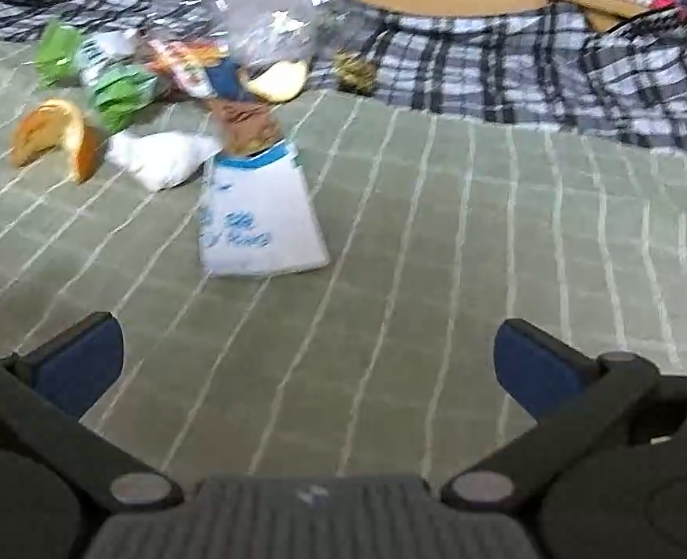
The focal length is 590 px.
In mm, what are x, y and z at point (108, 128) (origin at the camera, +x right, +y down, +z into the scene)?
(-160, -99, 368)

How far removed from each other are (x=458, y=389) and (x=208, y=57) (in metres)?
0.283

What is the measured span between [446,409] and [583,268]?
134mm

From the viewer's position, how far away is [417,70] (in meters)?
0.510

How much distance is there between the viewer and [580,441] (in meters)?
0.070

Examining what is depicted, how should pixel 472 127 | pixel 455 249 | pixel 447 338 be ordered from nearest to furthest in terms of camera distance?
pixel 447 338 < pixel 455 249 < pixel 472 127

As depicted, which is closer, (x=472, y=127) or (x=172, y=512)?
(x=172, y=512)

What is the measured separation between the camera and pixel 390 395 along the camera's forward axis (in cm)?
23.5

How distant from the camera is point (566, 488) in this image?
5.9 cm

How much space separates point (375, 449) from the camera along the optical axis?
21.4 centimetres

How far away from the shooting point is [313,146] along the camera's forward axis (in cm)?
37.7

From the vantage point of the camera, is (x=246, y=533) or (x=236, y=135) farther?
(x=236, y=135)

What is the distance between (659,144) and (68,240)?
44.2 centimetres

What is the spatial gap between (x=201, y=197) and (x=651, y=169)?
31.7cm

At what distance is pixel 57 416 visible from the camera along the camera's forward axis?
2.82 inches

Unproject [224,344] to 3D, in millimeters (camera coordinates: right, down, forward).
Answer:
(-50, 28, 246)

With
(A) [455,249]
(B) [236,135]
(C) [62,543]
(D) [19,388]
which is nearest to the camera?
(C) [62,543]

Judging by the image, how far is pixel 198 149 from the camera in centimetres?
33.2

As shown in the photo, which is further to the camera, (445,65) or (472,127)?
(445,65)

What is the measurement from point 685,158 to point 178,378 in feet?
1.308

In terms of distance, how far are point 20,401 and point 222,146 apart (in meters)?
0.308

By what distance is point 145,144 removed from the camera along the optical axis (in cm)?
32.1

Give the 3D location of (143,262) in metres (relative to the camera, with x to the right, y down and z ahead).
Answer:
(-0.098, -0.006, 0.280)
